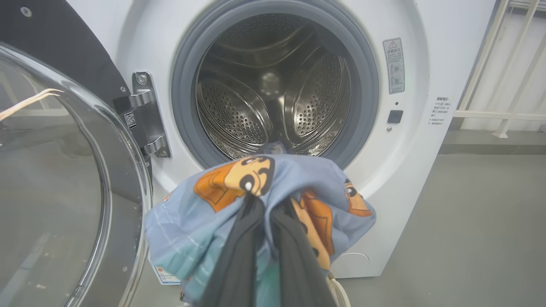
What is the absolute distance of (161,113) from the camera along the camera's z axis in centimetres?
32.7

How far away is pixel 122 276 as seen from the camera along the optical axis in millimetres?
218

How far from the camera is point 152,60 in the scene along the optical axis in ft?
0.953

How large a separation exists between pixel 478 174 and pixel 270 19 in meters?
1.259

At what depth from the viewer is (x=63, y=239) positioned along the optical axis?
216 mm

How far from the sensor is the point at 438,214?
0.755 m

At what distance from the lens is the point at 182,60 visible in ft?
0.954

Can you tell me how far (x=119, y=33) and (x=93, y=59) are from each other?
0.066 meters

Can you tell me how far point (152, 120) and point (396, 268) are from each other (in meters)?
0.706

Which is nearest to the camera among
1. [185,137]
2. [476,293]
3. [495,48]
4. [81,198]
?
[81,198]

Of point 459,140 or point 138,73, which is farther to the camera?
point 459,140

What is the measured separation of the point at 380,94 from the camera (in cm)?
33.0

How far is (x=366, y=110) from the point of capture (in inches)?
13.35

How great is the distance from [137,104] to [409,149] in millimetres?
435

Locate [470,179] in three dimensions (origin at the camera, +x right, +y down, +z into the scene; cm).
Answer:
(93.0, 14.4, 93.9)

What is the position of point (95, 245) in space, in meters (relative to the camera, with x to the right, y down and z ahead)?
(-0.205, 0.113, 0.237)

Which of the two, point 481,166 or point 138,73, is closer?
point 138,73
